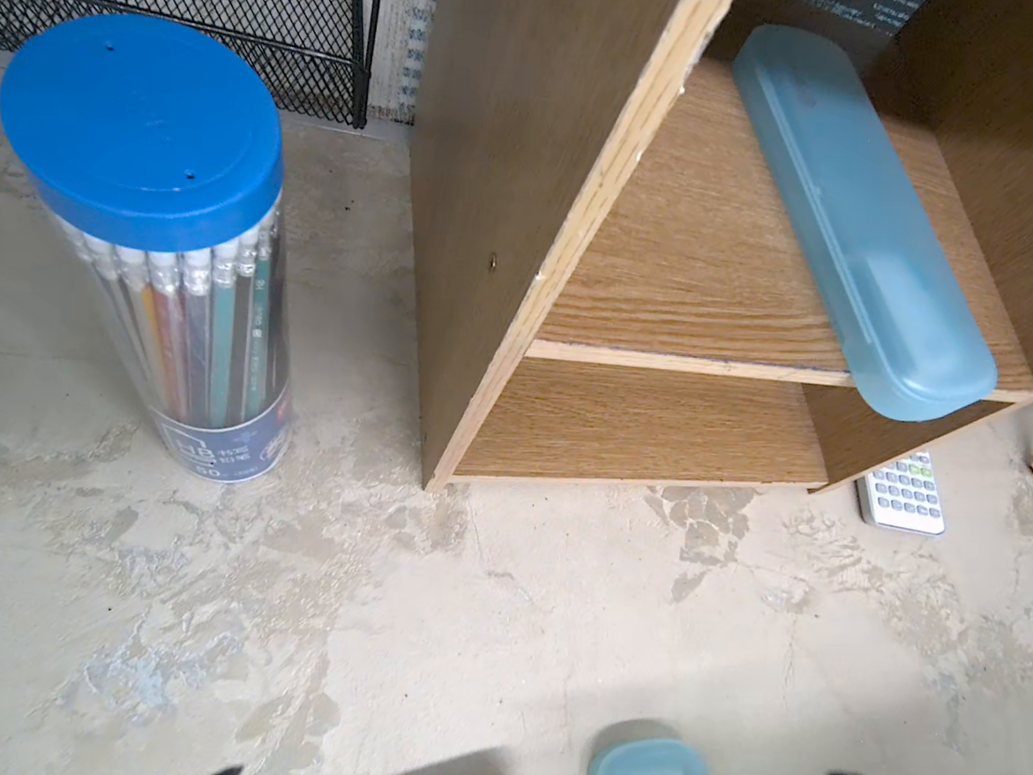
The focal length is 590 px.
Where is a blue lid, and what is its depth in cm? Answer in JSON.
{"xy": [143, 127], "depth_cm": 16.1}
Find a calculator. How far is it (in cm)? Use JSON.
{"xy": [896, 492], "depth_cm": 49.2}
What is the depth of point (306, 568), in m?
0.330
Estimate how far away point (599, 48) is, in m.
0.152
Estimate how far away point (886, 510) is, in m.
0.480
